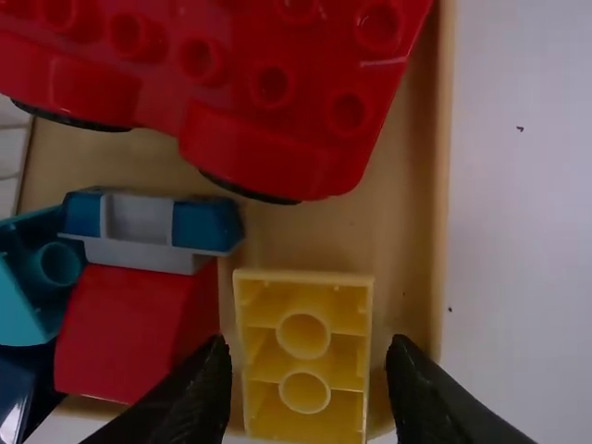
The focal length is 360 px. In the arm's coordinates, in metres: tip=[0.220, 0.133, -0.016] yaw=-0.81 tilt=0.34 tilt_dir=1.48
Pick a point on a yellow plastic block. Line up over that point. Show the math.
Yellow plastic block: at (305, 363)
Going straight down, the gripper lands at: (305, 356)
Error right in the picture: about 0.001 m
Error up in the picture: about 0.001 m
Picture right, in the arm's axes = (cos(yaw), sin(yaw)) = (cos(-0.81), sin(-0.81)) = (0.689, -0.724)
Picture up, in the arm's axes = (-sin(yaw), cos(yaw)) = (0.724, 0.689)
Move = error right * picture right + error up * picture up = 0.001 * (0.689, -0.724) + 0.001 * (0.724, 0.689) = (0.001, 0.000) m
New position = tip + move = (0.220, 0.133) + (0.001, 0.000) = (0.221, 0.133) m
Distance to move = sqrt(0.001^2 + 0.000^2) = 0.001 m
Already lined up (within 0.02 m)? 0.001 < 0.02, so yes
